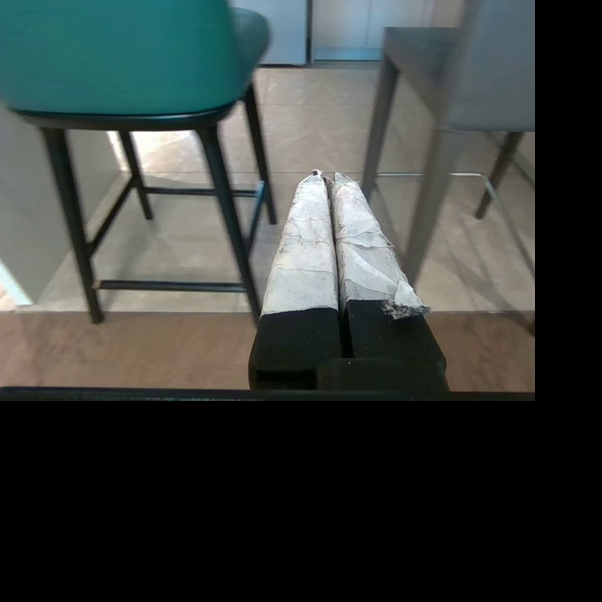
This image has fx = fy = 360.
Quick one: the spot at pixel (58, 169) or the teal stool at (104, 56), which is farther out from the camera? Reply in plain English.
The spot at pixel (58, 169) is the more distant one.

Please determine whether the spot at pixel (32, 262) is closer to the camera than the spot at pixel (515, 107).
no

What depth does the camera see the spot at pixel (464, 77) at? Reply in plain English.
475 mm.

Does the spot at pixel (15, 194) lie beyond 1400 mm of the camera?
no

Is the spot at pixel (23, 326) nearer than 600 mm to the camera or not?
no

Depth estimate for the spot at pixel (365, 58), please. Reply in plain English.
The spot at pixel (365, 58) sits about 2351 mm away.

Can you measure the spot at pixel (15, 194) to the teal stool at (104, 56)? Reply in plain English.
Roughly 621 mm.

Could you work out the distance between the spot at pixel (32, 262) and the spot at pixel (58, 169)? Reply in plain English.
Close to 430 mm.

